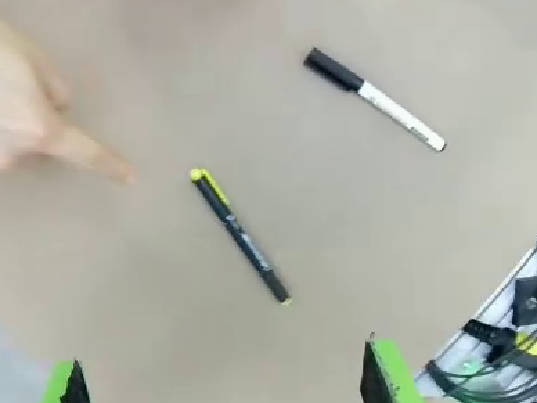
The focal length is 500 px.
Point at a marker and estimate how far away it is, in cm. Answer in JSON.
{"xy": [199, 176], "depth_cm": 39.7}
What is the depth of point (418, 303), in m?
0.407
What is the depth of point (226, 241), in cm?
41.3
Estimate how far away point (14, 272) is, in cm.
43.1
